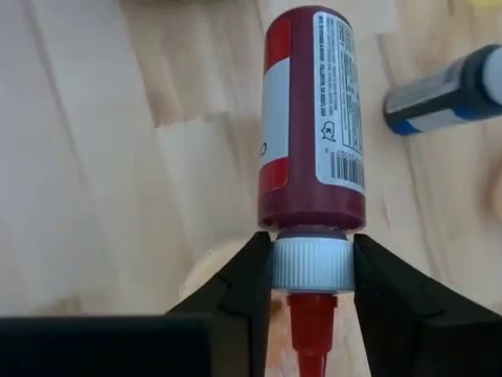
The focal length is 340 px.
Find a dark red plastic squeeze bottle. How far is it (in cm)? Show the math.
Pixel: (310, 115)
Endpoints: (258, 191), (364, 191)
Apparent size = 364 - 258 = 106 px
True size: about 3.2 cm
Depth = focal length * true size / apparent size = 340 * 3.2 / 106 = 10.3 cm
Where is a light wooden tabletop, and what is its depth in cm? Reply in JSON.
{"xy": [69, 157], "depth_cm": 18.7}
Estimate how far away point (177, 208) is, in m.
0.20
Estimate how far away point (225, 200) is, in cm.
20.9
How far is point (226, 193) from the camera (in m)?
0.21
